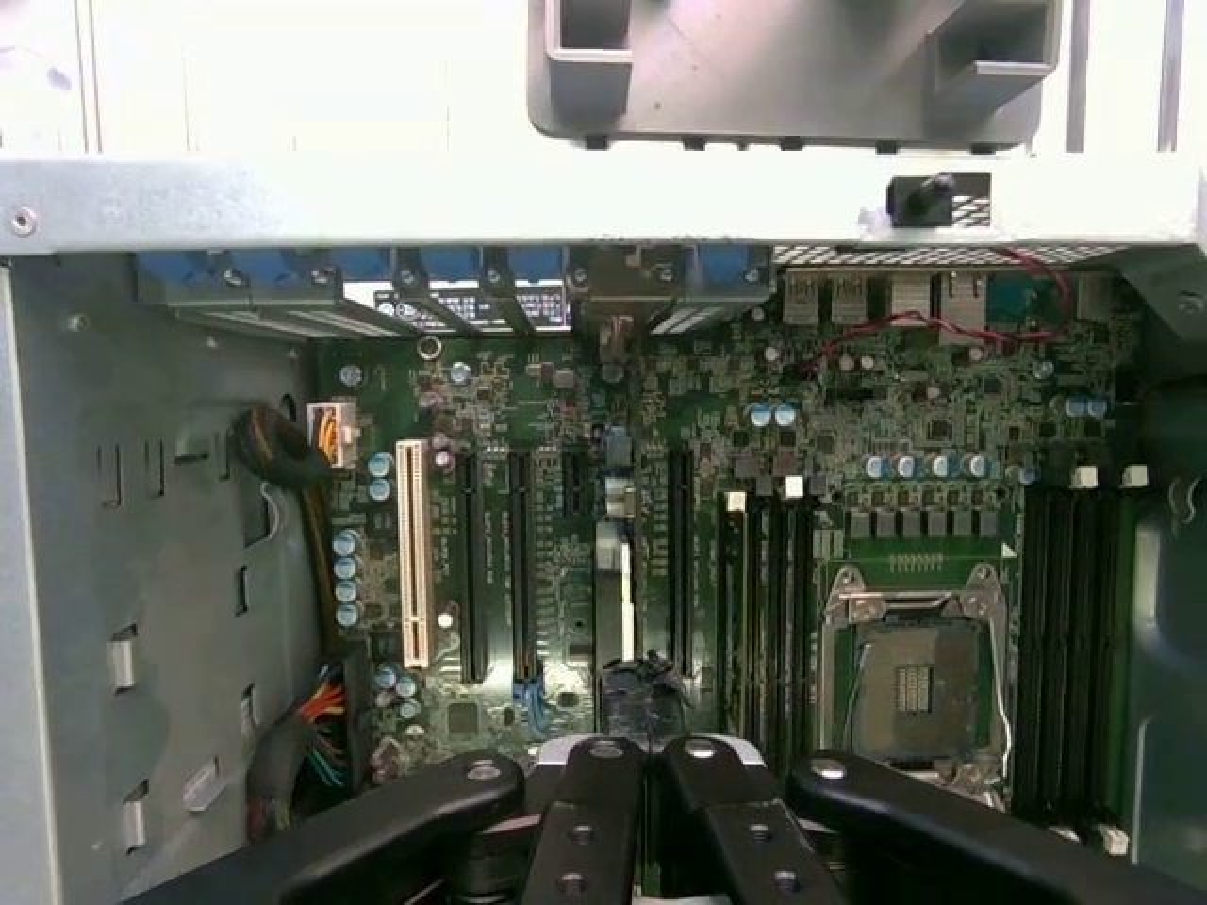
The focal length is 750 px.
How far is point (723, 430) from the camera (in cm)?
28.9
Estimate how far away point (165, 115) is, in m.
0.292
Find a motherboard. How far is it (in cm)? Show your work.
Position in the image: (774, 510)
Edge pixels: (334, 540), (1117, 540)
Size in the image = 1117 - 334 = 783 px
Actual size ≈ 30.9 cm
Distance = focal length × actual size / size in the image = 750 × 30.9 / 783 = 29.6 cm
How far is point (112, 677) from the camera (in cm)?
16.6
